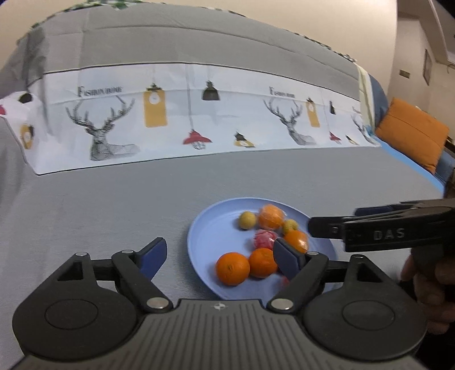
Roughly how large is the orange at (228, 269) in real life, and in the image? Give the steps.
Real size ≈ 3.9 cm
Edges: (215, 269), (250, 269)
Size in pixels = 250 - 215 = 35 px
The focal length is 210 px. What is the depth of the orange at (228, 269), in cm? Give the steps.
Depth = focal length × real size / size in pixels = 210 × 3.9 / 35 = 23.4 cm
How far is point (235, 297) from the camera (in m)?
0.212
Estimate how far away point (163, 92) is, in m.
0.534
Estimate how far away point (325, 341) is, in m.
0.040
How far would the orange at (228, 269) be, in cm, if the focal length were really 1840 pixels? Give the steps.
Depth = focal length × real size / size in pixels = 1840 × 3.9 / 35 = 205.0 cm
